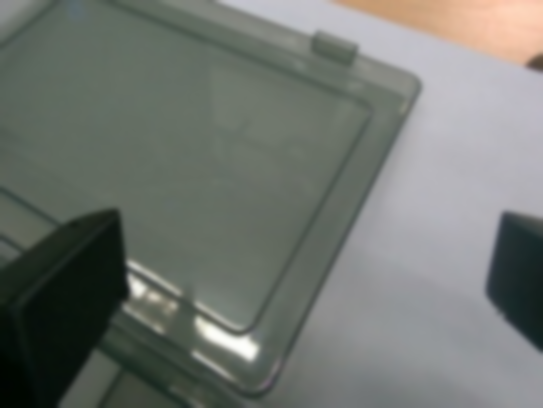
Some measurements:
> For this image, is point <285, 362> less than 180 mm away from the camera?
yes
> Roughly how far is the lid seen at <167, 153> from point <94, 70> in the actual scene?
63 mm
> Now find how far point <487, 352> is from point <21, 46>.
253 mm
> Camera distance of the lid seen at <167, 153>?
163 mm
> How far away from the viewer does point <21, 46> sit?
190 mm
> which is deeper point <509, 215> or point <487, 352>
point <487, 352>
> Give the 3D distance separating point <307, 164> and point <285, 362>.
78 mm
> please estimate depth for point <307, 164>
156 mm
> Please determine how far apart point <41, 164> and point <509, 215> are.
176 mm
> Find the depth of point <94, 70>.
181 mm
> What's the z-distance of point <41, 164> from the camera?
162 mm
